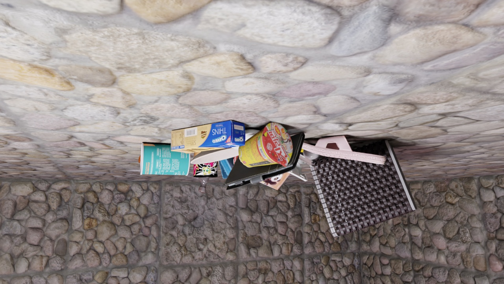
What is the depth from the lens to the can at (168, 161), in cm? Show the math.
Edge pixels: (139, 158), (190, 159)
Physical size parallel to the image plane ≈ 16.1 cm
Size in pixels = √((190 − 139)² + (159 − 158)²) = 51 px
Focal length ≈ 360 px
Depth = focal length × physical size / size in pixels = 360 × 16.1 / 51 = 113.6 cm
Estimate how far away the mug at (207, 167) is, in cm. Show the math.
Edge pixels: (193, 166), (217, 166)
Physical size parallel to the image plane ≈ 8.4 cm
Size in pixels = 217 − 193 = 24 px
Depth = focal length × physical size / size in pixels = 360 × 8.4 / 24 = 126.0 cm
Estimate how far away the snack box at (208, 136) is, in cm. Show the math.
Edge pixels: (171, 142), (245, 131)
Physical size parallel to the image plane ≈ 18.6 cm
Size in pixels = √((245 − 171)² + (142 − 131)²) = 75 px
Depth = focal length × physical size / size in pixels = 360 × 18.6 / 75 = 89.3 cm
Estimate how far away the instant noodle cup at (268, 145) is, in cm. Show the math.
Edge pixels: (238, 148), (293, 148)
Physical size parallel to the image plane ≈ 13.3 cm
Size in pixels = 293 − 238 = 55 px
Depth = focal length × physical size / size in pixels = 360 × 13.3 / 55 = 87.1 cm
